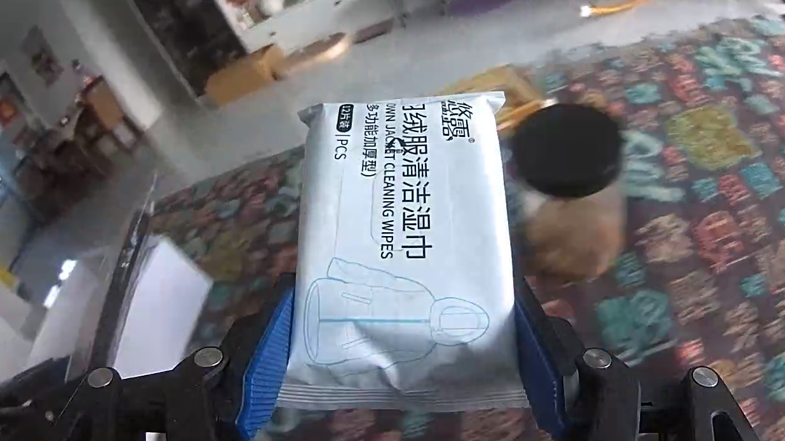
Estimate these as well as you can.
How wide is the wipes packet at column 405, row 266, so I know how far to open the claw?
approximately 6.1 cm
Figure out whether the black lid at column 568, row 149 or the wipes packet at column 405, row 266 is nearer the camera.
the wipes packet
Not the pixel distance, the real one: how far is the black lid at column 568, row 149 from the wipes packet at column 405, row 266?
approximately 17.6 cm
